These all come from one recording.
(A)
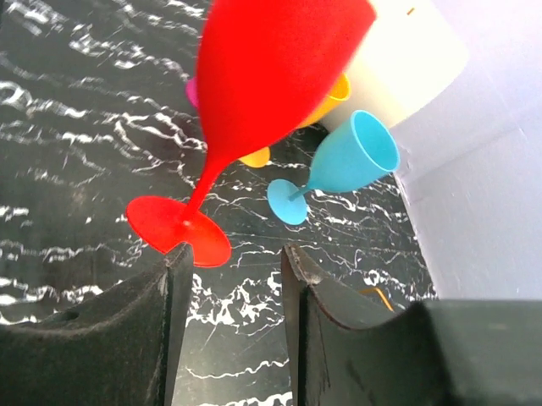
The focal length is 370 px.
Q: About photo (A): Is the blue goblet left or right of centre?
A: right
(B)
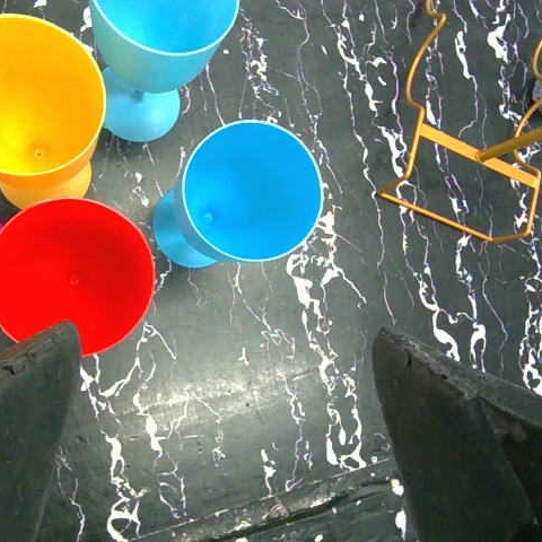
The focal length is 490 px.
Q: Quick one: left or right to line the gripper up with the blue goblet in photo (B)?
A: left
